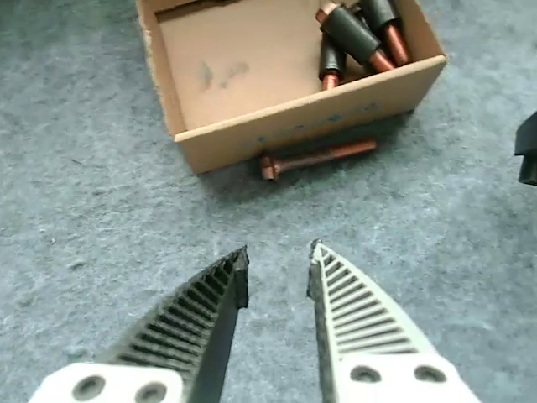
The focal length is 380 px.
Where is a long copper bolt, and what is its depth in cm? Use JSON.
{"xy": [273, 167], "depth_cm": 22.8}
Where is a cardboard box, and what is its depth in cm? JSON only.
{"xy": [233, 65], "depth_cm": 26.4}
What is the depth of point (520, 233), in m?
0.221
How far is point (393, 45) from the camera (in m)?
0.231
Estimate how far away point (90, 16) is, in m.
0.289
